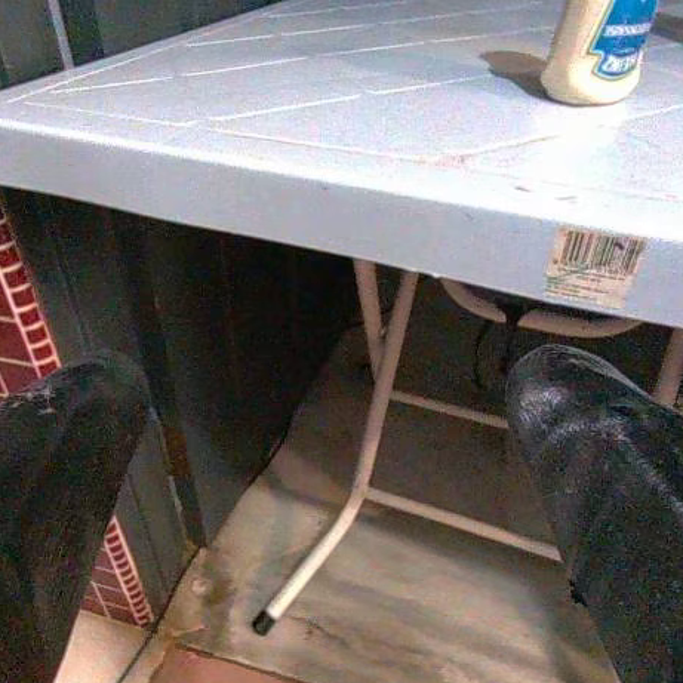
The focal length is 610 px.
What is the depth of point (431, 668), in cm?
81.1
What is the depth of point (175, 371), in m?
0.707
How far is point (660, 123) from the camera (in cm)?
33.0
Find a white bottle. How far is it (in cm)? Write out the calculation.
Location: (599, 40)
Endpoints: (555, 38), (640, 58)
Size in pixels = √((640 - 555)² + (58 - 38)²) = 87 px
Real size ≈ 5.0 cm
Distance = focal length × real size / size in pixels = 610 × 5.0 / 87 = 35.1 cm
